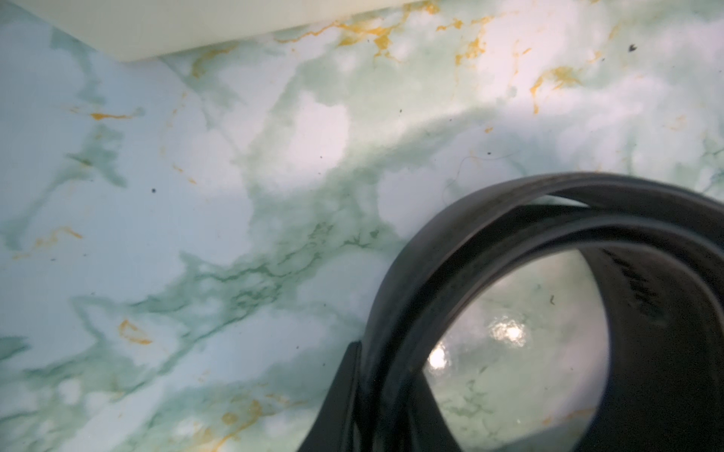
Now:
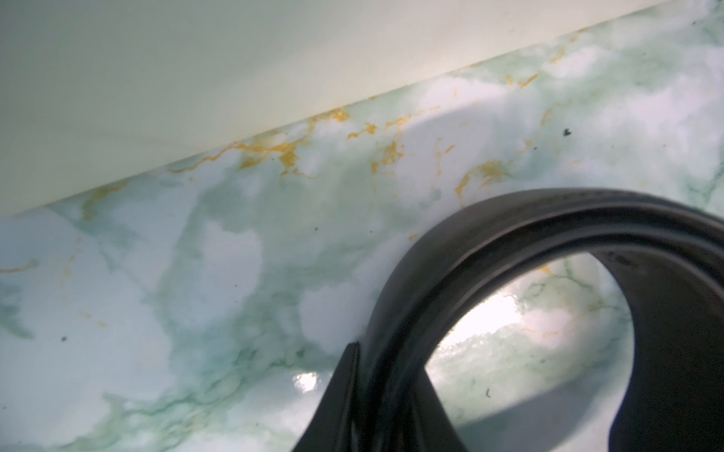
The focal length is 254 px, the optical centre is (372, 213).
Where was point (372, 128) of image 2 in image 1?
[459, 23]
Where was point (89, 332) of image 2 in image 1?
[179, 186]
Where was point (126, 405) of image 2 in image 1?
[201, 267]
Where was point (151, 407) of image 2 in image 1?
[224, 273]
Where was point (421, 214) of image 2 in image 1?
[498, 109]
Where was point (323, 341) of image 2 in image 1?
[397, 224]
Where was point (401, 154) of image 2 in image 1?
[482, 50]
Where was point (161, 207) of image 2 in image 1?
[263, 73]
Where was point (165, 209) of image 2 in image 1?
[266, 76]
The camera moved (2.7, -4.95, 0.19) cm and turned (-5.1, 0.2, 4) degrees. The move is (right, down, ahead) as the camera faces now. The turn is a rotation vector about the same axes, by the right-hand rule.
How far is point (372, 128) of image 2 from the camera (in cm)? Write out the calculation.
In image 1: (459, 23)
Lens distortion: small, but non-square pixels can throw off triangulation
Depth by eye: about 8.6 cm
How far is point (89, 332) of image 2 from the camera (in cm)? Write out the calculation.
In image 1: (179, 186)
Lens distortion: small, but non-square pixels can throw off triangulation
Depth by eye: about 8.6 cm
